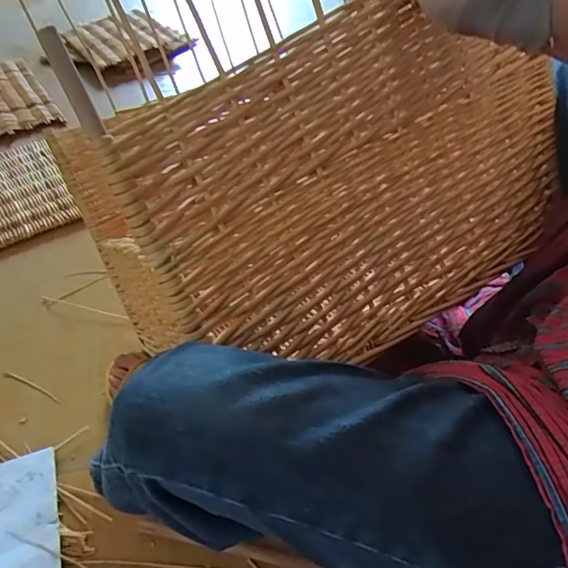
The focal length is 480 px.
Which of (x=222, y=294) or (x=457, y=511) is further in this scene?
(x=222, y=294)

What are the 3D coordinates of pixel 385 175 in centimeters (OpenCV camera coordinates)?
(10.7, -11.5, 50.6)

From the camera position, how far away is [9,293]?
2.927 ft

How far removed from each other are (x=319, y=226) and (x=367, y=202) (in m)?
0.063

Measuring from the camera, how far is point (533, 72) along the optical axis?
583 millimetres

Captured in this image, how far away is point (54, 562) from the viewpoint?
0.609 meters

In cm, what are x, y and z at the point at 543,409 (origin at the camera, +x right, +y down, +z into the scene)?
(18.4, 8.9, 34.1)

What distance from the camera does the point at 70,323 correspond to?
0.866 metres

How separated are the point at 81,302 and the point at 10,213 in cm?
29.4

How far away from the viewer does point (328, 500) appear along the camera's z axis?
0.905 ft

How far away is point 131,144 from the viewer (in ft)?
1.252

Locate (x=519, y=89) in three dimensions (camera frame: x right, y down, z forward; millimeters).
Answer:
(285, -235, 580)

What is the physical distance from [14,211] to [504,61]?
954 mm

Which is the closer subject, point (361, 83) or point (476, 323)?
point (361, 83)

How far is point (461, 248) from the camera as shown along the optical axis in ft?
1.851

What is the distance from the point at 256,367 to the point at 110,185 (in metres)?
0.191

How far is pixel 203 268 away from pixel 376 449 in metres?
0.215

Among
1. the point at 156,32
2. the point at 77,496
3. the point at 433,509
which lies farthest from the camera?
the point at 156,32

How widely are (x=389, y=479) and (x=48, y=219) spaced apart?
958mm

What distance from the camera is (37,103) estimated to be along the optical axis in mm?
1258

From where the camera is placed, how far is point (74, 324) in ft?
2.838

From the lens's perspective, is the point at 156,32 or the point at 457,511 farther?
the point at 156,32

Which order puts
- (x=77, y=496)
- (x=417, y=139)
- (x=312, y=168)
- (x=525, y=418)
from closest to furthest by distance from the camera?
(x=525, y=418) < (x=312, y=168) < (x=417, y=139) < (x=77, y=496)
